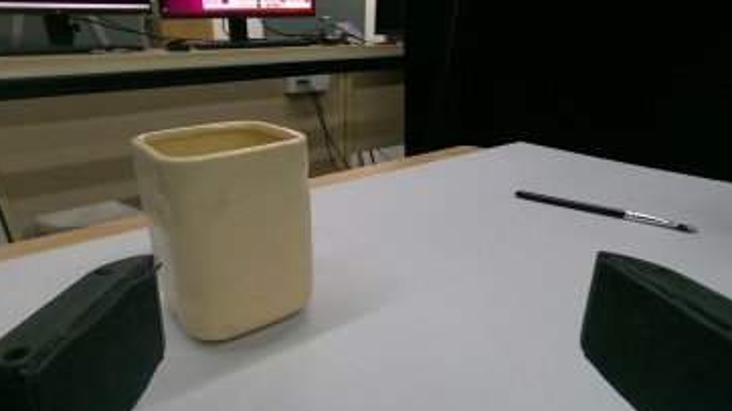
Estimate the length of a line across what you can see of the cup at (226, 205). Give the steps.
True size ~ 13.2 cm
Edge pixels: (216, 123), (242, 332)
Apparent size = sqrt((242 - 216)**2 + (332 - 123)**2) = 211 px
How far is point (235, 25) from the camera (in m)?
1.796
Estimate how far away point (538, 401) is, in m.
0.207
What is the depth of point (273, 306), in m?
0.259
